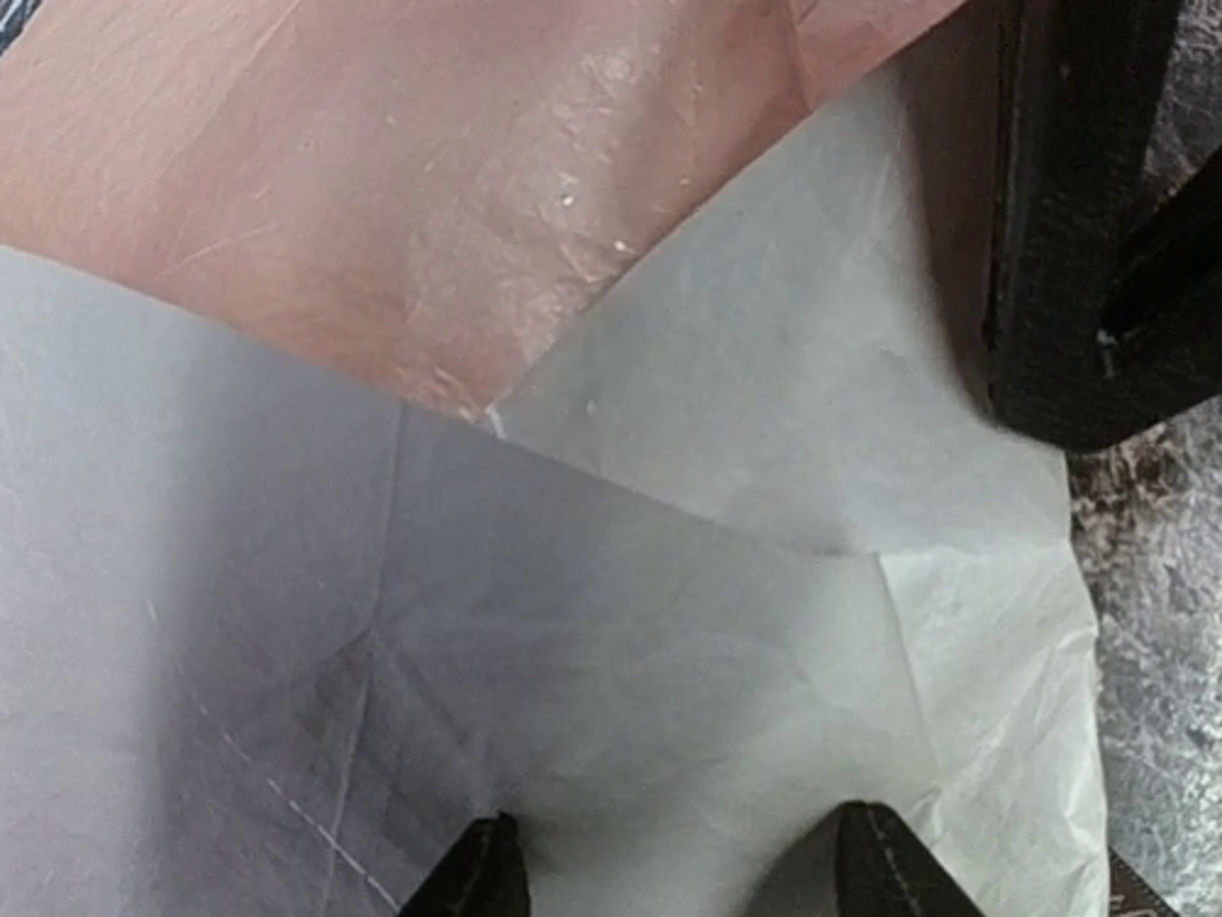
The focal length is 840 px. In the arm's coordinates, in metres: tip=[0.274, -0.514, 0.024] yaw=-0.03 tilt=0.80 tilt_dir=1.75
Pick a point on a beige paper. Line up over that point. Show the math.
Beige paper: at (389, 86)
Where the gripper would land: (684, 850)
Offset right in the picture: about -0.055 m
Offset up in the picture: about 0.129 m
Picture right, in the arm's axes = (cos(yaw), sin(yaw)) = (cos(-0.03), sin(-0.03)) = (1.000, -0.030)
Picture up, in the arm's axes = (-sin(yaw), cos(yaw)) = (0.030, 1.000)
Move = offset right * picture right + offset up * picture up = -0.055 * (1.000, -0.030) + 0.129 * (0.030, 1.000) = (-0.051, 0.131) m
Goal = tip + move = (0.274, -0.514) + (-0.051, 0.131) = (0.223, -0.383) m
Distance to move = sqrt((-0.051)^2 + 0.131^2) = 0.141 m
Lined up already (within 0.02 m)? 0.141 >= 0.02, so no
